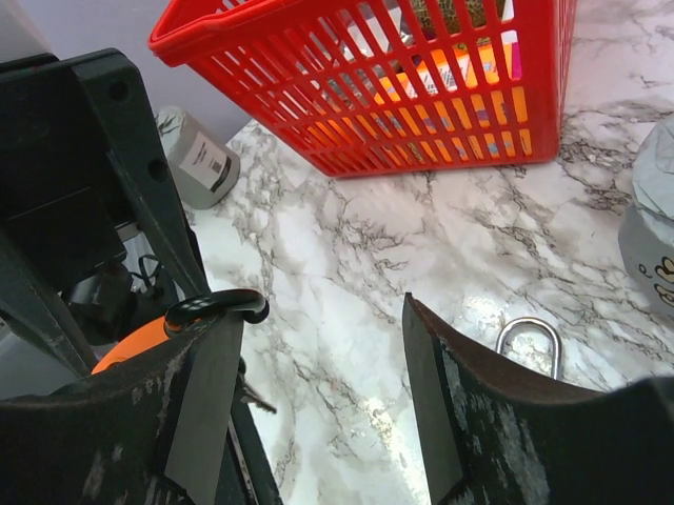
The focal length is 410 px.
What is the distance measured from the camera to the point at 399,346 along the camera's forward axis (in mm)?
368

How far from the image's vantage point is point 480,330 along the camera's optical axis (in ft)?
1.107

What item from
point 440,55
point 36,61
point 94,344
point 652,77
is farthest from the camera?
point 94,344

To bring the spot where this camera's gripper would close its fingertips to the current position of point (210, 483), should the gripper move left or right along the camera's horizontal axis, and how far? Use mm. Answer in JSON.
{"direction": "left", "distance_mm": 28}

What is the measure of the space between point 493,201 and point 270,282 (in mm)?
260

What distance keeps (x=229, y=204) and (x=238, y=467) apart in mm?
353

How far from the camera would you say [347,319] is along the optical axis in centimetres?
40.9

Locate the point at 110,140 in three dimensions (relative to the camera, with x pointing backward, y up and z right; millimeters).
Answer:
(-160, 45, -90)

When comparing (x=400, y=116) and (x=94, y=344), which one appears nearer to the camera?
(x=400, y=116)

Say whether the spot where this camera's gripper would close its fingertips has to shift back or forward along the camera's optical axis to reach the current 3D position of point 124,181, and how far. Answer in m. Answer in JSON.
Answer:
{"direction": "forward", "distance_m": 0.020}

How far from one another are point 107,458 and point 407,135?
1.178 feet

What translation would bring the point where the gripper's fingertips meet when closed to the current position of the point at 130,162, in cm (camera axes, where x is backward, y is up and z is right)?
(-1.7, 5.7, -7.9)

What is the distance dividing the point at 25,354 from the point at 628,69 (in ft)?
3.078

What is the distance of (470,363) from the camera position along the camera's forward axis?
3.43 inches

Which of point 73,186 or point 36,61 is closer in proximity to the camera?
point 36,61

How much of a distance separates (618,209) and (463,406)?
0.326m

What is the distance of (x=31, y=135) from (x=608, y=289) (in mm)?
358

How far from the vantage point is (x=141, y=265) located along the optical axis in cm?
60.1

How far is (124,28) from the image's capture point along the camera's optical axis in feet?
1.810

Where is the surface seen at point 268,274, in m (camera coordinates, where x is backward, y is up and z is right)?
(-0.495, -0.023, -0.086)

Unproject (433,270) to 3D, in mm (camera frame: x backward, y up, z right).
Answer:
(-385, -15, 87)

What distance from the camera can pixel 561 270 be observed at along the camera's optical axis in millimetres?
327

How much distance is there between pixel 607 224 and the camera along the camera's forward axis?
12.81 inches

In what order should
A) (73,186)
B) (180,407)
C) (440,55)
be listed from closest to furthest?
(180,407)
(73,186)
(440,55)

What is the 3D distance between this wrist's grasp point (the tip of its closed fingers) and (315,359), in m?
0.270

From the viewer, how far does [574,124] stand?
38.0 centimetres
